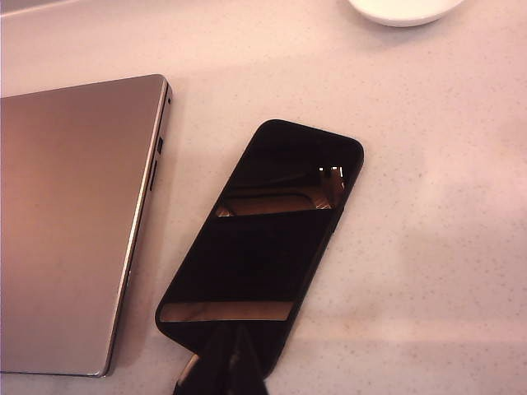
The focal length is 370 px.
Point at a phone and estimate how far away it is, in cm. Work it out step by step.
Pixel: (263, 246)
Opposite edges: (222, 324), (309, 126)
Size in the image = √((309 - 222)² + (324 - 126)²) = 216 px
Real size ≈ 14.4 cm
Depth = focal length × real size / size in the image = 370 × 14.4 / 216 = 24.7 cm
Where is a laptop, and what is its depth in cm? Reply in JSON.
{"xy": [74, 214], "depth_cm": 26.7}
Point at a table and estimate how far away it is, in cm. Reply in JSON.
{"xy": [445, 214], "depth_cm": 22.9}
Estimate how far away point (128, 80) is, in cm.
32.2
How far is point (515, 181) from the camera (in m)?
0.229
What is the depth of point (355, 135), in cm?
26.9
